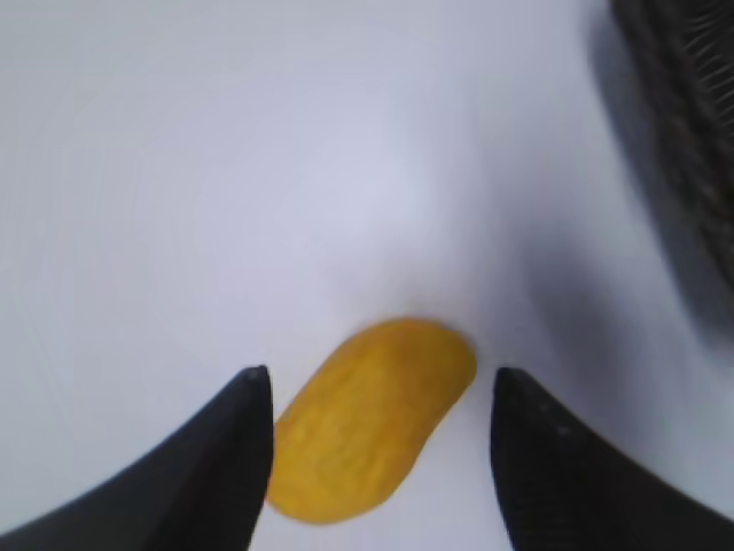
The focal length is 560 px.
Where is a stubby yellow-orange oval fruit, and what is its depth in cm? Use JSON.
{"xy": [371, 417], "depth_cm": 23.3}
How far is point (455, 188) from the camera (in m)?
0.272
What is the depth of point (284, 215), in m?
0.278
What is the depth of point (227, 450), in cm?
9.0
